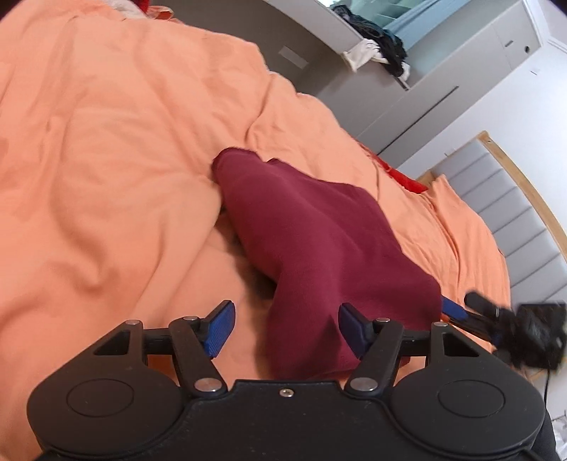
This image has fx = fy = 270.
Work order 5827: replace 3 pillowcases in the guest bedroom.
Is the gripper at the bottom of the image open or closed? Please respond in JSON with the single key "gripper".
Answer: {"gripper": "open"}
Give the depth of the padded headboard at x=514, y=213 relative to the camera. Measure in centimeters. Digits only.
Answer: 108.0
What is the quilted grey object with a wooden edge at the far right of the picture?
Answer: A padded headboard
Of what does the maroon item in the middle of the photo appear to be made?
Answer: It appears to be made of soft fabric.
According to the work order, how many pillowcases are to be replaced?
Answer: 3 pillowcases
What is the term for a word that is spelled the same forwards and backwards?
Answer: A palindrome
